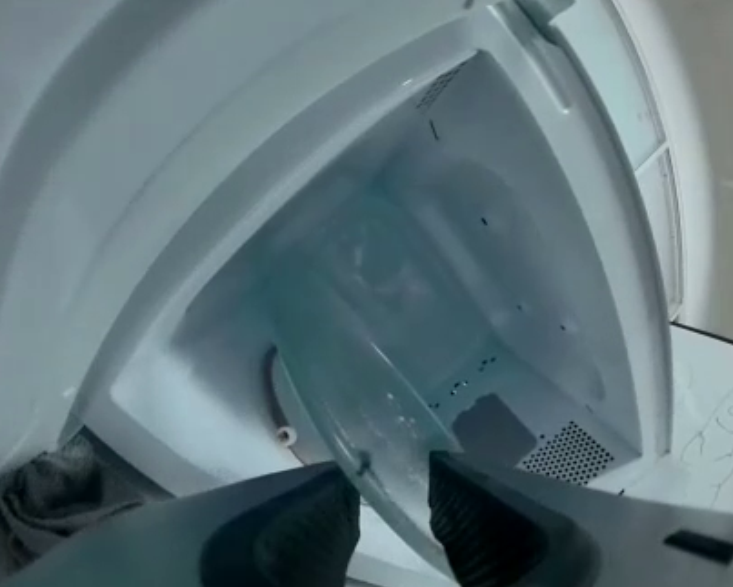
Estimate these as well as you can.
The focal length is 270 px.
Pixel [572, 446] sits 7.1 inches from the camera.
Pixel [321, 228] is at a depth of 12.4 inches.
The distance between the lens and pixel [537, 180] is 3.6 inches.
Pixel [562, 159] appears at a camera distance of 2.9 inches.
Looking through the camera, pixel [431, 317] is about 13.7 inches away.
